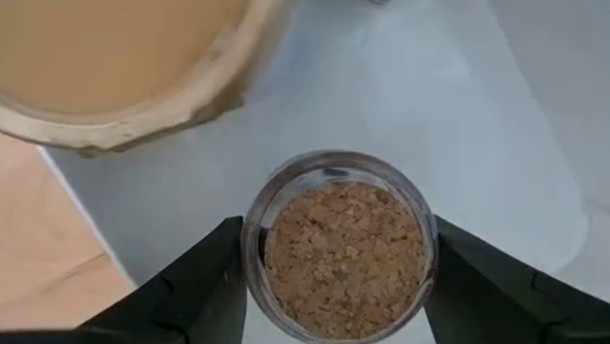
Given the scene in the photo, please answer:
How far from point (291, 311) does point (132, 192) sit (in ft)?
0.379

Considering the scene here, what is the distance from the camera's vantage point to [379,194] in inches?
3.19

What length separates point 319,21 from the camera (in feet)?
0.525

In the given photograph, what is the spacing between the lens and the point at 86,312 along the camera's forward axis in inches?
7.28

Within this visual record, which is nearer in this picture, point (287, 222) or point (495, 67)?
point (287, 222)

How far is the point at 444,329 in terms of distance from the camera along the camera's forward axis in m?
0.090

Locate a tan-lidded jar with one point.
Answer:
(76, 11)

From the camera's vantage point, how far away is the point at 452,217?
0.178 m

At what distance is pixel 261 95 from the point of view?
0.543 ft

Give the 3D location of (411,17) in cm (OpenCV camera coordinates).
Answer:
(3.8, -5.6, 16.2)

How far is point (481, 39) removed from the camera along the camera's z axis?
0.165 meters

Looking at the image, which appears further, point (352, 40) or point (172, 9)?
point (352, 40)

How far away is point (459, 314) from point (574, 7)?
0.097m

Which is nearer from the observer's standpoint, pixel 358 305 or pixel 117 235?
pixel 358 305

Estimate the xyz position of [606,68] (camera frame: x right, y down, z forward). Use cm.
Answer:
(8.5, -2.9, 12.9)

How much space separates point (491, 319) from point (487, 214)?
114 millimetres

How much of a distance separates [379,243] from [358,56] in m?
0.100

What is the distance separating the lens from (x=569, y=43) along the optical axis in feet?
0.448
